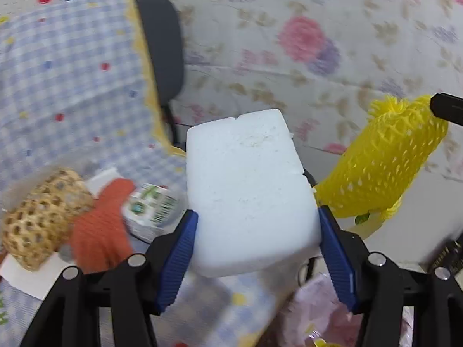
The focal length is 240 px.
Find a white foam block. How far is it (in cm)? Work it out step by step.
Position in the image: (251, 195)
Edges: (189, 203), (307, 181)
Apparent size = sqrt((307 - 189)^2 + (203 - 181)^2) = 120 px
Physical size: about 6.5 cm
Depth = focal length * physical size / apparent size = 240 * 6.5 / 120 = 13.0 cm
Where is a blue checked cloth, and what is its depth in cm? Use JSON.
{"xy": [59, 82], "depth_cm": 29.4}
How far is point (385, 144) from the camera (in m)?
0.171
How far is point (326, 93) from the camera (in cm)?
54.7
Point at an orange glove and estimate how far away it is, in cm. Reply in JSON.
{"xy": [98, 241], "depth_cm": 21.9}
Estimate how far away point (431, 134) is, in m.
0.154
